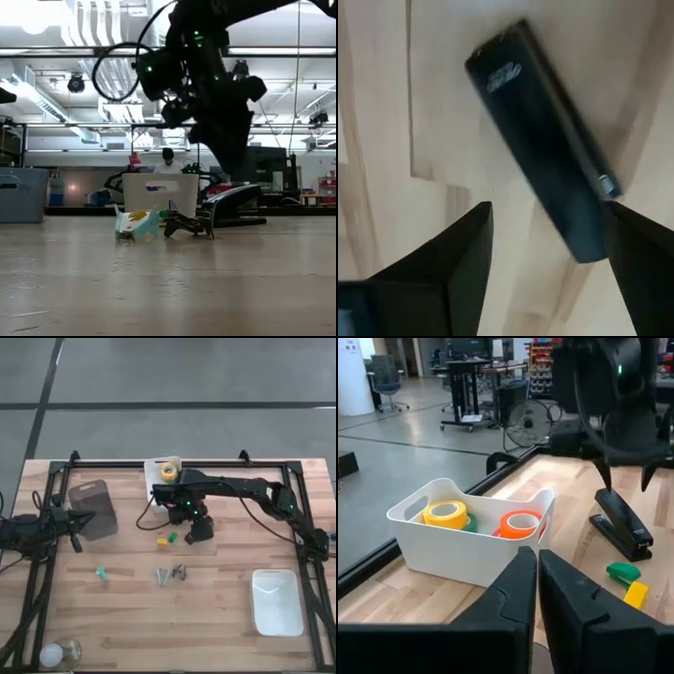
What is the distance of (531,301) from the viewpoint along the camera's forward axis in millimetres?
272

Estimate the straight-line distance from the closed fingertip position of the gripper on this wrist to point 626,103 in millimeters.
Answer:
93

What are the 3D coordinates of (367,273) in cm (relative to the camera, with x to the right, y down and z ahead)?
(-12.4, 9.6, 28.2)

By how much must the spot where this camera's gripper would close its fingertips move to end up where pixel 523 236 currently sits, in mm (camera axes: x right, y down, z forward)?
(-4, 34, 122)

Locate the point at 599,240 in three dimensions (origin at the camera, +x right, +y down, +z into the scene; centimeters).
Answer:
(4.6, 3.6, 14.8)

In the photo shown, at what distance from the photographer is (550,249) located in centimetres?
23.4

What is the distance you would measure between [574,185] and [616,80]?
0.07 meters

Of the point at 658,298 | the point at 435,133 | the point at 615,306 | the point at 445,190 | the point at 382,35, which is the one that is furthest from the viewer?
the point at 615,306

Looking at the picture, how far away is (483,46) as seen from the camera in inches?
6.34

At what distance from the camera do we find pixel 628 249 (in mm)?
84

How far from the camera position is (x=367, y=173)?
0.22 m

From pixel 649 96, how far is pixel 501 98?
8.6cm

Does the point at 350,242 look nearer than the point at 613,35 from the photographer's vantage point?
No

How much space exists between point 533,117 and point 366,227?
7.19 inches

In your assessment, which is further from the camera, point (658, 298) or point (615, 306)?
point (615, 306)

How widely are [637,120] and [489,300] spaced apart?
0.676 ft

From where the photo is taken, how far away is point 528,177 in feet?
0.47

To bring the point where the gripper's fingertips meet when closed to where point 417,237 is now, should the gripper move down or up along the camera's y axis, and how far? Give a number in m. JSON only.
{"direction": "down", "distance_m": 0.037}

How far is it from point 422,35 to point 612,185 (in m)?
0.14

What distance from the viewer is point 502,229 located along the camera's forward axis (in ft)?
0.75

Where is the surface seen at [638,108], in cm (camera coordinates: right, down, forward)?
(7.5, -3.3, 16.6)

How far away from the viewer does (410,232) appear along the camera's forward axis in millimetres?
245

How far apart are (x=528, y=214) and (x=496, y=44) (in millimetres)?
126

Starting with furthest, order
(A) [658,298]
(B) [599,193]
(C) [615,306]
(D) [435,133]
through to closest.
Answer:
(C) [615,306], (D) [435,133], (B) [599,193], (A) [658,298]

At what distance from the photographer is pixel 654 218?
205 mm

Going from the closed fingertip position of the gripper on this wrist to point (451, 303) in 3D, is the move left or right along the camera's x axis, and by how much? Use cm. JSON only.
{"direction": "left", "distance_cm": 2.9}
